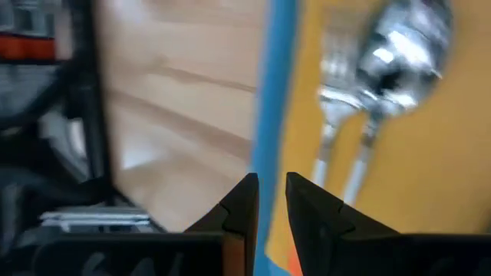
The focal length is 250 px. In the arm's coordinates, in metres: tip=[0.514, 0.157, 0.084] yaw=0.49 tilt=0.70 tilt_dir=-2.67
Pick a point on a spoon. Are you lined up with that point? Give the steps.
Spoon: at (408, 35)
Where the gripper would land, going straight down: (331, 141)
Offset right in the picture ≈ 0.031 m
Offset up in the picture ≈ 0.060 m
Picture right, in the arm's axes = (cos(yaw), sin(yaw)) = (cos(0.49), sin(0.49)) = (0.882, 0.471)
Picture up, in the arm's axes = (-sin(yaw), cos(yaw)) = (-0.471, 0.882)
Move = offset right * picture right + offset up * picture up = 0.031 * (0.882, 0.471) + 0.060 * (-0.471, 0.882) = (-0.001, 0.068) m
Goal = tip + move = (0.514, 0.157) + (-0.001, 0.068) = (0.513, 0.225) m
Length of the move = sqrt((-0.001)^2 + 0.068^2) = 0.068 m
Lined up (within 0.02 m)? 0.068 >= 0.02, so no
